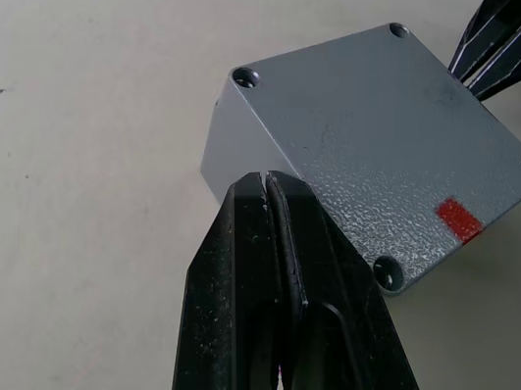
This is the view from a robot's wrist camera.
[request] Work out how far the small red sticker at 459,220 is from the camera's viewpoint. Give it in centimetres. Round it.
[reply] The small red sticker at 459,220 has a depth from the camera of 10 cm.
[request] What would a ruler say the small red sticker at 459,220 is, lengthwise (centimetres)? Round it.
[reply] In the real world, the longest dimension of the small red sticker at 459,220 is about 1 cm.
